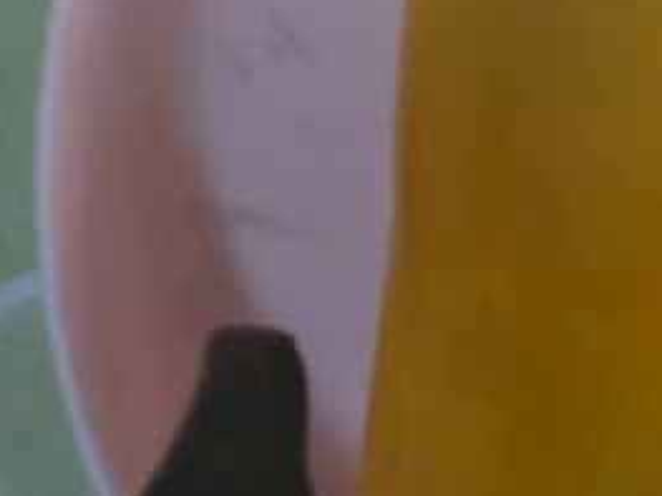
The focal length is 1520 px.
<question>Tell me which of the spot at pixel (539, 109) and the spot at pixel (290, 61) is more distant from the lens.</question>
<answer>The spot at pixel (290, 61)</answer>
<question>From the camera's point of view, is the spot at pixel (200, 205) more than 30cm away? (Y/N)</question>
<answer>N</answer>
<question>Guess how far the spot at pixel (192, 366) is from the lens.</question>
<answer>18.0cm</answer>
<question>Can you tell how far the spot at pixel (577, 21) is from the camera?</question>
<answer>12.1cm</answer>
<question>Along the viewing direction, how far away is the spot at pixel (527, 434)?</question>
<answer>12.6cm</answer>
